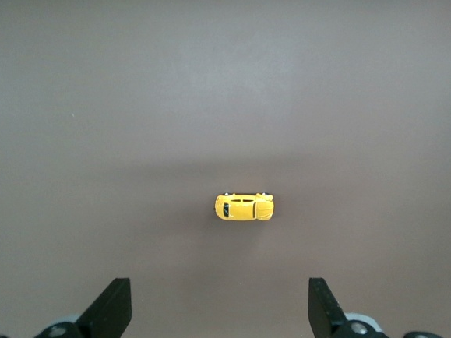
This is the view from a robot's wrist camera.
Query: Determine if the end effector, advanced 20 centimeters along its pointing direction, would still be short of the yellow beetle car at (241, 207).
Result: yes
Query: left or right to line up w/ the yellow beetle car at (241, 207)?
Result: right
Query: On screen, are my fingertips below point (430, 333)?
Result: no
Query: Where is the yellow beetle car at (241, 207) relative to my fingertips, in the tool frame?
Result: right 1.3 centimeters, down 3.7 centimeters, forward 37.0 centimeters
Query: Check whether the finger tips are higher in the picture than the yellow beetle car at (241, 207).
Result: no
